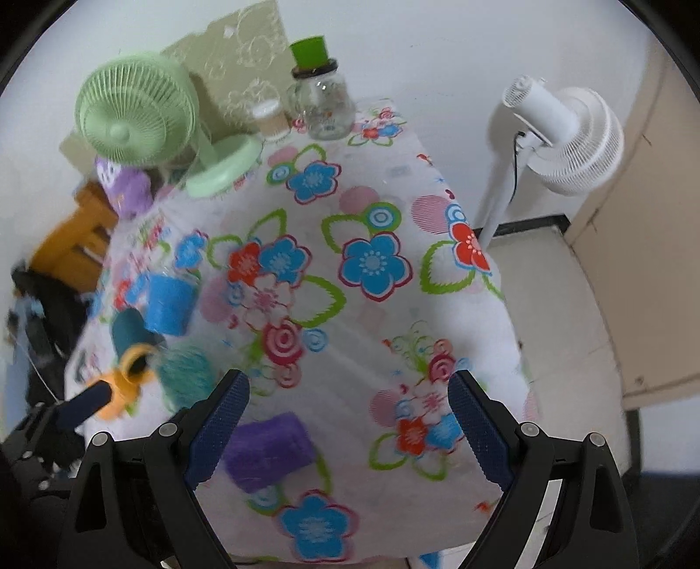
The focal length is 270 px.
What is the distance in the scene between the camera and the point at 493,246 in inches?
41.27

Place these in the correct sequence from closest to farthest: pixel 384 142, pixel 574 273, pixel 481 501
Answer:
pixel 481 501 < pixel 384 142 < pixel 574 273

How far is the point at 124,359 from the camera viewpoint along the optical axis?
250mm

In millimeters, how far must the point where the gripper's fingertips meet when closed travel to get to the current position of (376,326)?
143

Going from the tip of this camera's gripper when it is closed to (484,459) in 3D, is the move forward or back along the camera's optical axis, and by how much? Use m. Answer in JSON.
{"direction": "back", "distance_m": 0.055}

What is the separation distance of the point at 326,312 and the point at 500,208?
0.608 metres

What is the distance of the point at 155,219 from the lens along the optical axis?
0.435m

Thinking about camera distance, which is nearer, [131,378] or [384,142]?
[131,378]

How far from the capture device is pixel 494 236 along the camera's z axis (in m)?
1.064

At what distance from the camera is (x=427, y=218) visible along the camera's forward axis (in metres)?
0.309

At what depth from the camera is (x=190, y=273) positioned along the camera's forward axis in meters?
0.350

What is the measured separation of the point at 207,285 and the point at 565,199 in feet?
4.336

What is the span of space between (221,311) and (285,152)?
298 millimetres

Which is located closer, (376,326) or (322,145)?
(376,326)

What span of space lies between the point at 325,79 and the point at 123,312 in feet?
1.490

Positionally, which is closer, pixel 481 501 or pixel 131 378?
pixel 481 501

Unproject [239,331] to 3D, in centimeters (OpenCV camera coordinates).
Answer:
(-12.6, 3.7, 29.7)

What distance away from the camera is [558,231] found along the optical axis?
1.011m

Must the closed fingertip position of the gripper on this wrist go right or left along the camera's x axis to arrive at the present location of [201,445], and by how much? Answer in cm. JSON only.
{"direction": "left", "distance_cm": 4.8}

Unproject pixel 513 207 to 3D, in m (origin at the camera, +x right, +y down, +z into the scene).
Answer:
(0.664, -0.367, 0.887)

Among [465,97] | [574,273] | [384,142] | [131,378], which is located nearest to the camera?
[131,378]

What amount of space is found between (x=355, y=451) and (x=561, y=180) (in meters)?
0.598

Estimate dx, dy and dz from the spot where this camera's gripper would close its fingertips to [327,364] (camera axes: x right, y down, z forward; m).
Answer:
(-0.021, 0.029, 0.134)

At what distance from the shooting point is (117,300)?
375 mm

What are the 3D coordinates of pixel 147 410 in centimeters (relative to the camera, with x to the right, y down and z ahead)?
(-28.4, 15.8, 27.9)

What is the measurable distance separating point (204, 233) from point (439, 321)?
0.361m

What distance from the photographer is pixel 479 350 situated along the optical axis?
0.240 meters
